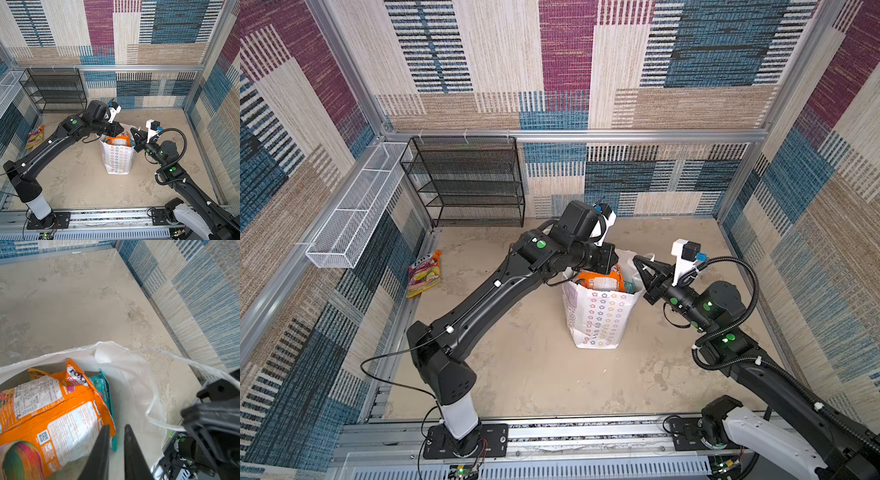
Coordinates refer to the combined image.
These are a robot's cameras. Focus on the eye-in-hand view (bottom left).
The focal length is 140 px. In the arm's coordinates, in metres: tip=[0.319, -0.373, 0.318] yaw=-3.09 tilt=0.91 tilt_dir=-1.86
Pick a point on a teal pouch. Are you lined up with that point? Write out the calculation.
Teal pouch: at (106, 388)
Where the gripper would land, going straight down: (82, 422)
Offset right in the picture ≈ 0.045 m
Offset up in the picture ≈ 0.051 m
Picture right, in the arm's axes = (cos(yaw), sin(yaw)) = (cos(-3.09), sin(-3.09)) = (-0.999, -0.052)
Picture up, in the arm's axes = (-sin(yaw), cos(yaw)) = (0.052, -0.999)
Move = offset right * picture right + offset up * picture up = 0.045 * (-0.999, -0.052) + 0.051 * (0.052, -0.999) = (-0.042, -0.053) m
Target = tip + move = (0.319, -0.373) + (-0.042, -0.053) = (0.277, -0.426) m
Length of the move = sqrt((-0.042)^2 + (-0.053)^2) = 0.068 m
Lined up (within 0.02 m)? 0.068 >= 0.02, so no
